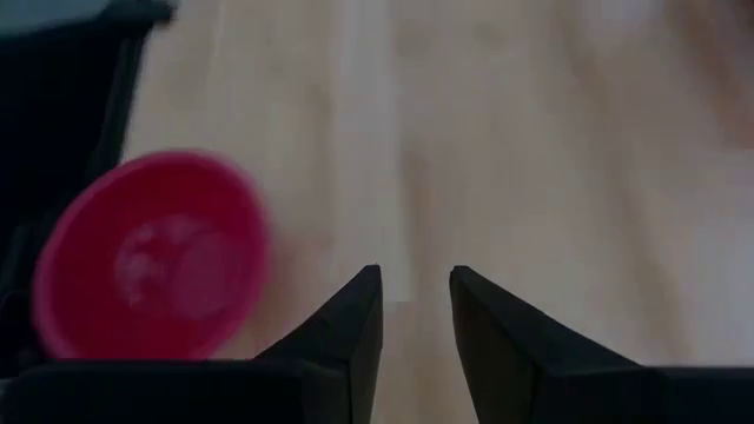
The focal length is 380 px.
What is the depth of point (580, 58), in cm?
27.7
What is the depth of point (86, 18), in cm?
30.2
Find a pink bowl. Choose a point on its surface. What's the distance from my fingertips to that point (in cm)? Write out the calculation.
Where the fingertips would meet: pixel (415, 278), depth ≈ 10.9 cm
Pink bowl: pixel (150, 276), depth ≈ 21.7 cm
Forward = object depth - fingertip depth = 21.7 - 10.9 = 10.8 cm
Right of the fingertips ≈ -14.1 cm
Down from the fingertips ≈ 1.7 cm
Distance = sqrt(forward^2 + right^2 + down^2) = sqrt(10.8^2 + (-14.1)^2 + 1.7^2) = 17.8 cm
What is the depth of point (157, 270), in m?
0.220
